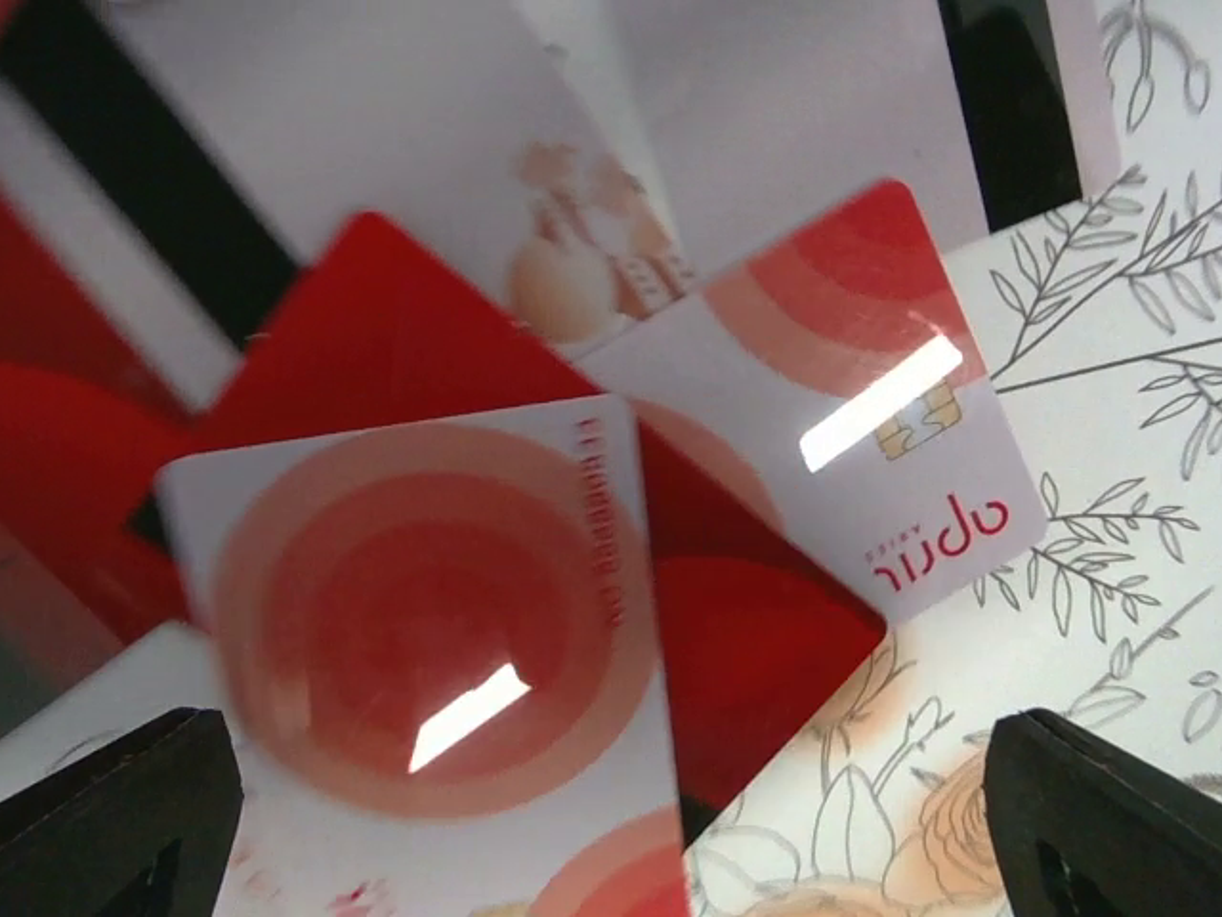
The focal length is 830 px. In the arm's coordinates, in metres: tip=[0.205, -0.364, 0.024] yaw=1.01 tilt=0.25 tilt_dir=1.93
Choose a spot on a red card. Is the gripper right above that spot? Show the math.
Red card: at (390, 348)
Where the gripper would land: (598, 692)
Error right in the picture ≈ -0.023 m
Error up in the picture ≈ 0.046 m
Picture right, in the arm's axes = (cos(yaw), sin(yaw)) = (cos(1.01), sin(1.01)) = (0.532, 0.847)
Picture up, in the arm's axes = (-sin(yaw), cos(yaw)) = (-0.847, 0.532)
Move = error right × picture right + error up × picture up = -0.023 × (0.532, 0.847) + 0.046 × (-0.847, 0.532) = (-0.051, 0.005) m
Goal = tip + move = (0.205, -0.364) + (-0.051, 0.005) = (0.154, -0.359) m
Length of the move = √((-0.051)² + 0.005²) = 0.051 m
Lined up (within 0.02 m)? 0.051 ≥ 0.02, so no
